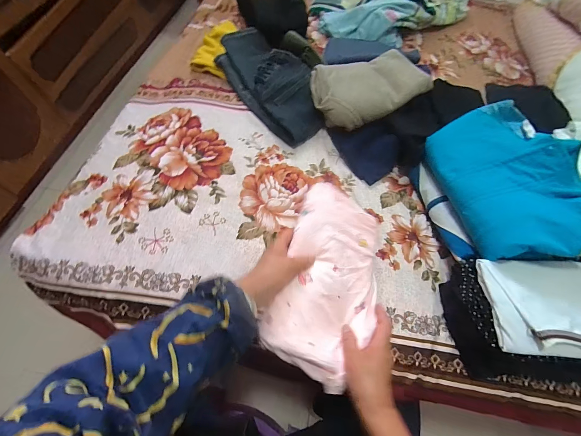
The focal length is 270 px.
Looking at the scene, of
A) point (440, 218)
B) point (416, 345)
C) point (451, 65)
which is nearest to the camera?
point (416, 345)

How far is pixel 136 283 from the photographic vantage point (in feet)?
1.550

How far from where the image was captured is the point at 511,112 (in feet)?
1.702

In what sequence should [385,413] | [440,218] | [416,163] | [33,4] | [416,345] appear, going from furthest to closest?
[33,4] → [416,163] → [440,218] → [416,345] → [385,413]

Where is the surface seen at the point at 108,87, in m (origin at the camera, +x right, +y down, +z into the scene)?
(-0.899, -0.645, 1.313)

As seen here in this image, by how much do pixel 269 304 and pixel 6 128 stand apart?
1.190 metres

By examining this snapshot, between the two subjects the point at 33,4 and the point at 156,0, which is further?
the point at 156,0

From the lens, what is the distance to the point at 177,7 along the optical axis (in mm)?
1504

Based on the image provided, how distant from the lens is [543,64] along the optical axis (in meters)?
0.787

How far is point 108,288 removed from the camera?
46.6 cm

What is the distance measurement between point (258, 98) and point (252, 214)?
310 mm

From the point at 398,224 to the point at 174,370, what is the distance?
47.0 cm

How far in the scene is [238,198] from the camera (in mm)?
564

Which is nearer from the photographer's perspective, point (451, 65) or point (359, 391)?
point (359, 391)

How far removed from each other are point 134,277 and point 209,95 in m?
0.483

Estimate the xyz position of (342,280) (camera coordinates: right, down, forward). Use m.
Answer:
(0.084, 0.101, 0.431)

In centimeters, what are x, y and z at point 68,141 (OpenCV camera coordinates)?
(-96.3, -33.2, 115.3)

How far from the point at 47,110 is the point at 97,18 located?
49.9cm

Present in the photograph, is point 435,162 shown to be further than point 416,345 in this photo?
Yes

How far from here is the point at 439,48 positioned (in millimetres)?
865

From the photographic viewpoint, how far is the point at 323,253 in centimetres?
43.1

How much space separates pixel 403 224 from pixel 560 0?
0.899 meters

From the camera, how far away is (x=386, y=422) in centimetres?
31.1
